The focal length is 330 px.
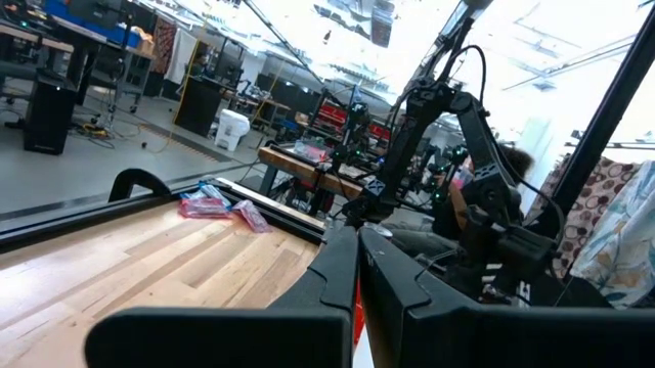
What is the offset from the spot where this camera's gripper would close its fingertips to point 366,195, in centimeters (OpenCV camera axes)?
(7.2, 0.0, 61.7)

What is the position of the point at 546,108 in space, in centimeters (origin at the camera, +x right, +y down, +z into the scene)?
(286.1, -103.5, 433.8)

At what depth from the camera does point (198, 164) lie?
4289 millimetres

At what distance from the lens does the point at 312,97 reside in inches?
202.46

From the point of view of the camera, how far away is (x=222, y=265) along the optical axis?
0.515 metres

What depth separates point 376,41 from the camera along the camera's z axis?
15.408 ft

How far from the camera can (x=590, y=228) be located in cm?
294.6

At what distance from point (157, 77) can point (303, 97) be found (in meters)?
2.425

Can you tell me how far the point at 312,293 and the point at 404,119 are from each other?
0.677 m

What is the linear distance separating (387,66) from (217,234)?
4758 mm

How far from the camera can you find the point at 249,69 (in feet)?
17.197

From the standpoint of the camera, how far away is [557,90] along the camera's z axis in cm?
423.2

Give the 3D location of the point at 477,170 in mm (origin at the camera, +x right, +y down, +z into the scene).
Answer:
(260, -30, 580)

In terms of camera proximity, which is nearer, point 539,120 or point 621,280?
point 621,280

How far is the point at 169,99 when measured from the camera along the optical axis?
570.9cm

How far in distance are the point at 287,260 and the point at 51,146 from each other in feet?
10.653

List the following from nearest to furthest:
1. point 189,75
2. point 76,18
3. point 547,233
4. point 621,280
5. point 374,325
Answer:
point 374,325, point 547,233, point 621,280, point 76,18, point 189,75

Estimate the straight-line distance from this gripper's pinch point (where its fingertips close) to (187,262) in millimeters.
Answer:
443

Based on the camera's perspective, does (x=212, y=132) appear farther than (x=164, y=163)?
Yes

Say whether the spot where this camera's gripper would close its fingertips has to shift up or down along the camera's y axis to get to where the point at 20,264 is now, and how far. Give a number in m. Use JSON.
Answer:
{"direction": "down", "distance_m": 0.064}

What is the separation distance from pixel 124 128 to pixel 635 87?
16.885 ft

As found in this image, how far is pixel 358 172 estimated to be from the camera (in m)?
2.148

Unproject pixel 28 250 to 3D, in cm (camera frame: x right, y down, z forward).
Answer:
(-34.5, 7.3, 37.5)

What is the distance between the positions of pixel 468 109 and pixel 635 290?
99.75 inches

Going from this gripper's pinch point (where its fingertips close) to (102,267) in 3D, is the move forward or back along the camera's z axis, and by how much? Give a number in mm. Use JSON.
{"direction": "forward", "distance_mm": 290}

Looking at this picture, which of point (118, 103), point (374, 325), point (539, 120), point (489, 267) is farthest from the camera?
point (118, 103)

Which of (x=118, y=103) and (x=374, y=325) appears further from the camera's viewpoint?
(x=118, y=103)
